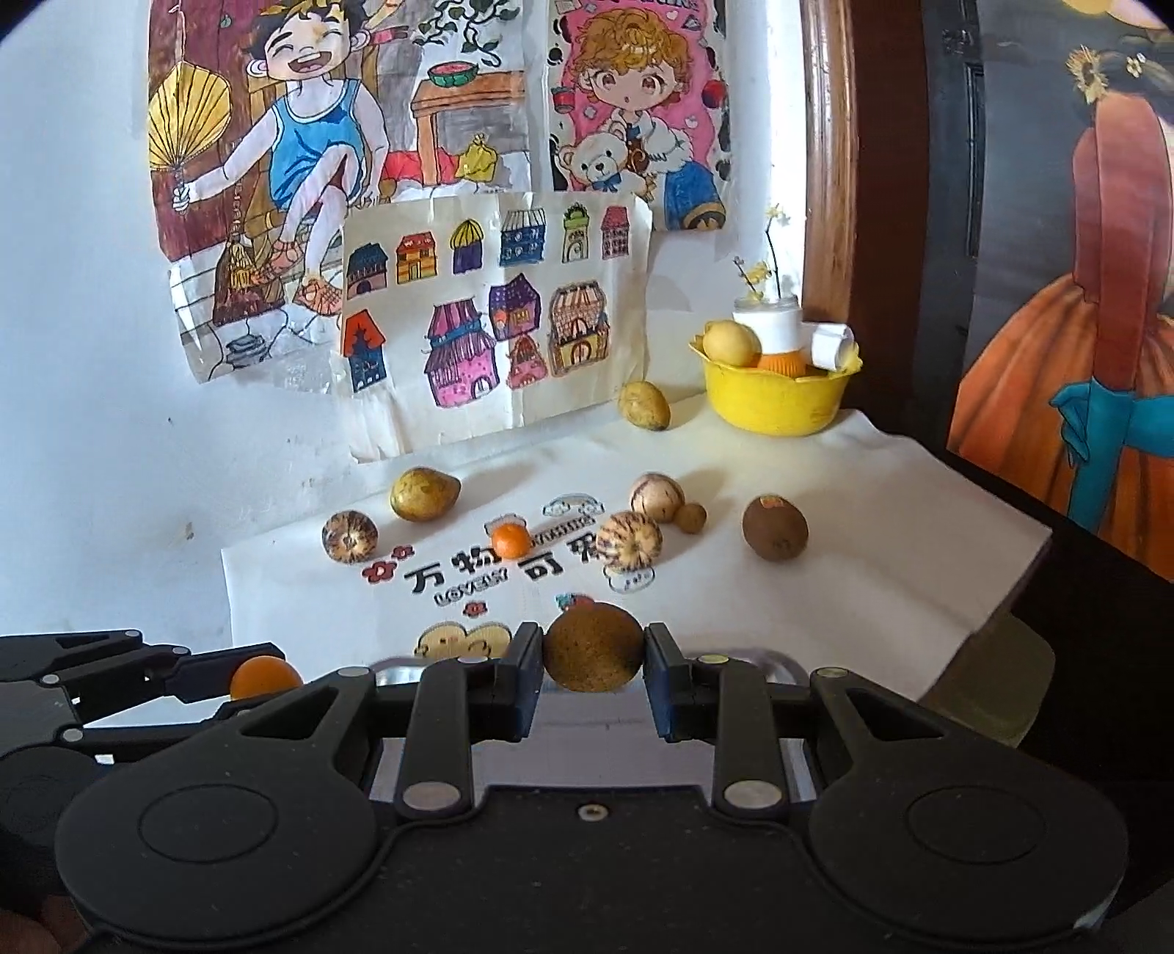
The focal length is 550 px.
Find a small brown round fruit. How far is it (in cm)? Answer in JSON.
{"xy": [593, 650], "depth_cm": 13.2}
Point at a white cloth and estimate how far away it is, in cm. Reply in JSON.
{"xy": [910, 558], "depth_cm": 44.6}
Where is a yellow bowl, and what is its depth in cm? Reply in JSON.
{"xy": [764, 402], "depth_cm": 59.8}
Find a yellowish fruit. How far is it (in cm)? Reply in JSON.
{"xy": [727, 343], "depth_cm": 57.8}
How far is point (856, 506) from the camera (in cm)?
51.9
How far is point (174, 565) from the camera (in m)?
0.471
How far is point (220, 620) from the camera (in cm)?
52.6
